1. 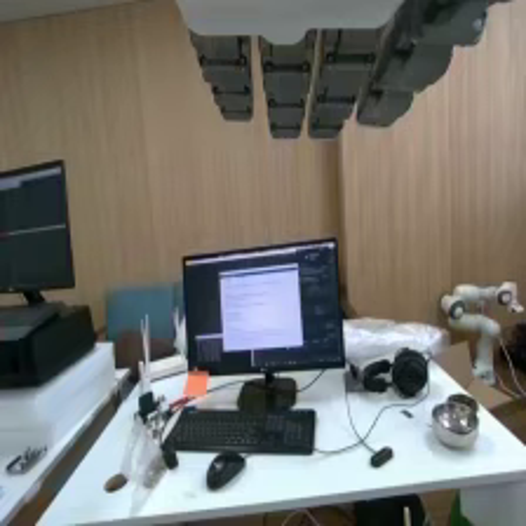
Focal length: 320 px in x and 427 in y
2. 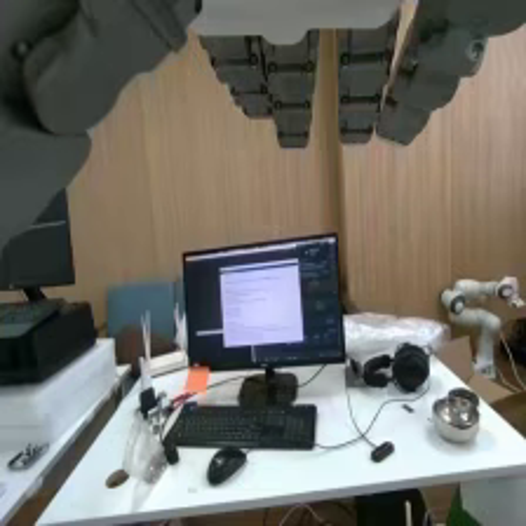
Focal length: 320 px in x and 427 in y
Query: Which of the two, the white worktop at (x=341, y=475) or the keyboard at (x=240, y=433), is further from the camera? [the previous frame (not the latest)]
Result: I think the keyboard.
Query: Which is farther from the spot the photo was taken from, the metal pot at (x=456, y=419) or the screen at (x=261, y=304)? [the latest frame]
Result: Looks like the screen.
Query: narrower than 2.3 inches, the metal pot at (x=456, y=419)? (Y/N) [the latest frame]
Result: N
